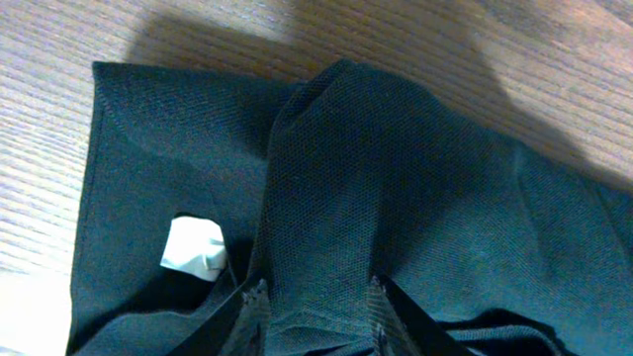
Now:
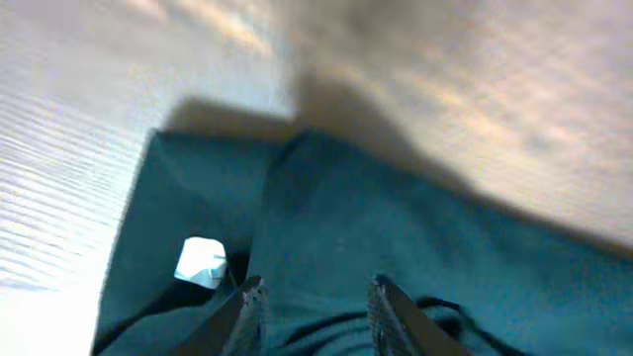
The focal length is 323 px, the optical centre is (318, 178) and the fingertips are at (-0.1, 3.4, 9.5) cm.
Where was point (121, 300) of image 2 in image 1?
[96, 288]
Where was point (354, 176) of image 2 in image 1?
[415, 136]
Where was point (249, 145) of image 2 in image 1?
[250, 85]
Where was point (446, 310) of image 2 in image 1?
[527, 330]
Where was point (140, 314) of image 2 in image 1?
[122, 308]
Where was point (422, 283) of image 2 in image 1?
[503, 295]
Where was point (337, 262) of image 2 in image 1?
[379, 267]
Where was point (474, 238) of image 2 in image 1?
[589, 236]
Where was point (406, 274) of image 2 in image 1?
[481, 283]
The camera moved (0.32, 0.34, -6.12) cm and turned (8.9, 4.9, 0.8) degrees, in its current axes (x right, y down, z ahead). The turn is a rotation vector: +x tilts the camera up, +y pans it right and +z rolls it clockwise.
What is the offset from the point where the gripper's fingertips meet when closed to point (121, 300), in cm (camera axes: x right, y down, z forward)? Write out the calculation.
In image 1: (96, 288)
Lens distortion: small
Corrected for the turn = (96, 288) rotated by (-8.9, -4.9, -0.8) degrees = (36, 362)
Parallax in x = 36 - 121 = -85 px
Pixels from centre = 36 - 318 = -282 px
Depth = (focal length * move right - pixels from centre * move ahead) / parallax = (323 * 0.32 - (-282) * (-6.12)) / (-85) = (103.36 - 1725.84) / (-85) = -1622.48 / (-85) = 19.1 cm
Right of the camera ≈ -11.8 cm
Down from the camera ≈ 7.3 cm
Offset = (right, down, depth) - fingertips = (-11.8, 7.3, 19.1) - (-0.1, 3.4, 9.5) = (-11.7, 3.9, 9.6) cm
Between the fingers? no
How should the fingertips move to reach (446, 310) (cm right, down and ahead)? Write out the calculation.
In image 1: (527, 330)
Lens distortion: small
Corrected for the turn = (527, 330) rotated by (-8.9, -4.9, -0.8) degrees = (508, 383)
Parallax in y = 383 - 310 = 73 px
Pixels from centre = 383 - 178 = 205 px
Depth = (focal length * move down - pixels from centre * move ahead) / parallax = (323 * 0.34 - 205 * (-6.12)) / 73 = (109.82 - (-1254.6)) / 73 = 1364.42 / 73 = 18.7 cm
Right of the camera ≈ 7.5 cm
Down from the camera ≈ 7.7 cm
Offset = (right, down, depth) - fingertips = (7.5, 7.7, 18.7) - (-0.1, 3.4, 9.5) = (7.6, 4.3, 9.2) cm
Between the fingers? no
